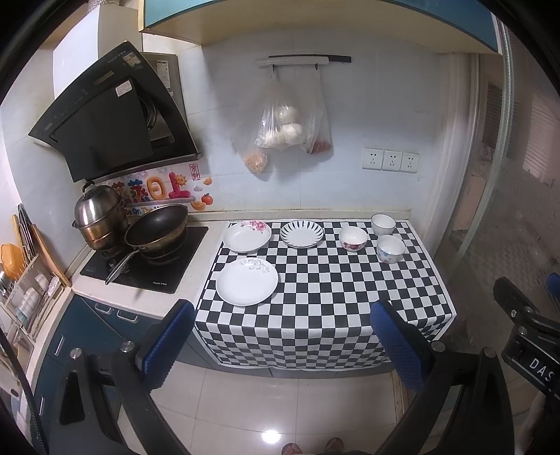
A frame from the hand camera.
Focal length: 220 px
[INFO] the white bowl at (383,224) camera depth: 92.1cm
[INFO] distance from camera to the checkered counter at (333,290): 66.7cm
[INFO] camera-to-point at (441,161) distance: 71.6cm
